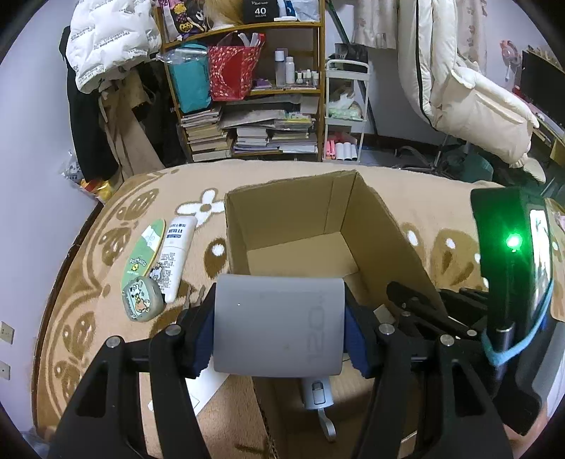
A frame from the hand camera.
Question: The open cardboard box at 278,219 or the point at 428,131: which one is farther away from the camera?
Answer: It's the point at 428,131.

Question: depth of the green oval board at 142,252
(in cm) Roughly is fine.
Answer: Estimated at 30 centimetres.

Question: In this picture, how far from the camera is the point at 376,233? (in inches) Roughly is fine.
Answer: I'd estimate 8 inches.

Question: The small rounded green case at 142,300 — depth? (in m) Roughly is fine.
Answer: Somewhere near 0.22 metres.

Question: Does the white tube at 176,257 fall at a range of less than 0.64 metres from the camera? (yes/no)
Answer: yes

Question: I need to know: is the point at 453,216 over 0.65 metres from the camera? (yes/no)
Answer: no

